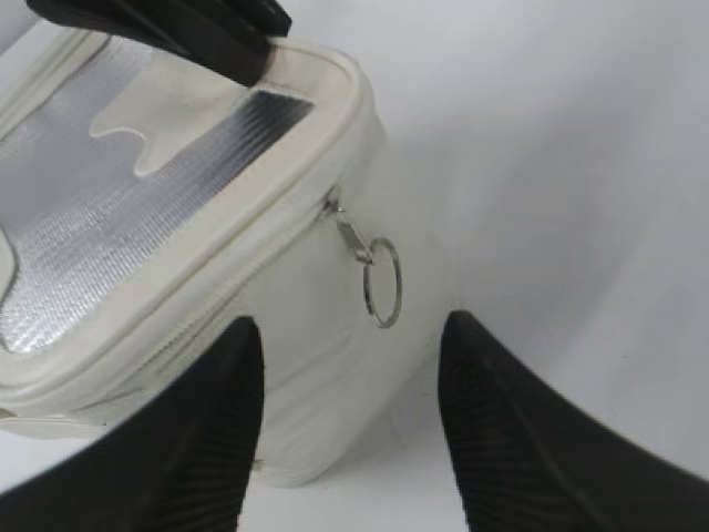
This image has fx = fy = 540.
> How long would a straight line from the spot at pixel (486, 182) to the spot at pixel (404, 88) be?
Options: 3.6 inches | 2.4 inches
3.6 inches
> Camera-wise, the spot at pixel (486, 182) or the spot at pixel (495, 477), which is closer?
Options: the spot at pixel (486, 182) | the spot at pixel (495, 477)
the spot at pixel (495, 477)
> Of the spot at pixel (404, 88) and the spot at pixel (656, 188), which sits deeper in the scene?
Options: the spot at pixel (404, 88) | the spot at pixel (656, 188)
the spot at pixel (404, 88)
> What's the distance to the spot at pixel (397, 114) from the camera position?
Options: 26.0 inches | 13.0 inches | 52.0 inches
13.0 inches
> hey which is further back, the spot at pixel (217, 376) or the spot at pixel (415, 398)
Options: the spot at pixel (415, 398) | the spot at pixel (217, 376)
the spot at pixel (415, 398)
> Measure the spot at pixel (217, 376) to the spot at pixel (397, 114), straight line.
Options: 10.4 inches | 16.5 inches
10.4 inches
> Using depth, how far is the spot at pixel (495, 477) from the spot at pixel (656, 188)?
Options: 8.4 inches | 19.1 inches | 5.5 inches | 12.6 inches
8.4 inches
